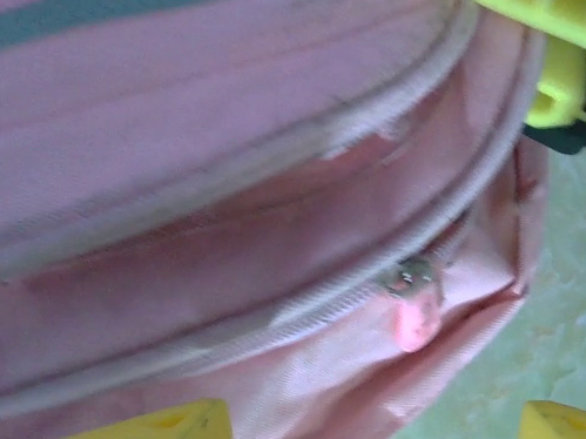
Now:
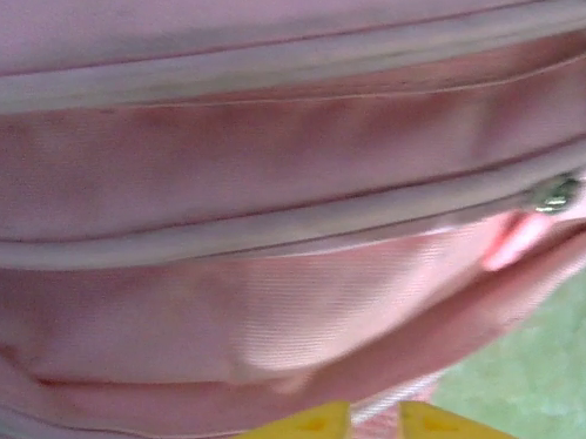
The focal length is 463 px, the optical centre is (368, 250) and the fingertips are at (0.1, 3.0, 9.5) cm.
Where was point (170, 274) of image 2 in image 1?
[81, 409]
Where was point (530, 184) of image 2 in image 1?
[346, 292]
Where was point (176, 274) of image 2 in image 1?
[87, 409]
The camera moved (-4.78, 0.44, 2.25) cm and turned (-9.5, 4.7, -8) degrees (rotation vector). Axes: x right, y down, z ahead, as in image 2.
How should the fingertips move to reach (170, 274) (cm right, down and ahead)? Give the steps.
In image 1: (81, 409)
Lens distortion: small
Without the rotation = (81, 409) rotated by (9.5, -4.7, 8) degrees = (22, 290)
Disparity in x = 22 - 170 = -148 px
Pixels from centre = 22 - 368 = -346 px
Depth = (focal length · move right - pixels from centre · move ahead) / disparity = (463 · (-4.78) - (-346) · 2.25) / (-148) = (-2213.14 - (-778.5)) / (-148) = -1434.64 / (-148) = 9.7 cm
Right of the camera = (x - centre x) · depth / focal length = (170 - 368) · 9.7 / 463 = -4.1 cm
Down from the camera = (y - centre y) · depth / focal length = (274 - 250) · 9.7 / 463 = 0.5 cm
From the fingertips = (right, down, depth) - fingertips = (-4.1, 0.5, 9.7) - (0.1, 3.0, 9.5) = (-4.2, -2.5, 0.2) cm
If I closed now, would that point be between the fingertips? no
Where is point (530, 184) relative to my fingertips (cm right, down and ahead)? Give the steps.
In image 1: (346, 292)
Lens distortion: small
Without the rotation = (346, 292) rotated by (9.5, -4.7, 8) degrees = (307, 209)
Disparity in x = 307 - 530 = -223 px
Pixels from centre = 307 - 368 = -61 px
Depth = (focal length · move right - pixels from centre · move ahead) / disparity = (463 · (-4.78) - (-61) · 2.25) / (-223) = (-2213.14 - (-137.25)) / (-223) = -2075.89 / (-223) = 9.3 cm
Right of the camera = (x - centre x) · depth / focal length = (530 - 368) · 9.3 / 463 = 3.3 cm
Down from the camera = (y - centre y) · depth / focal length = (184 - 250) · 9.3 / 463 = -1.3 cm
From the fingertips = (right, down, depth) - fingertips = (3.3, -1.3, 9.3) - (0.1, 3.0, 9.5) = (3.2, -4.3, -0.2) cm
If I closed now, would that point be between the fingertips? no
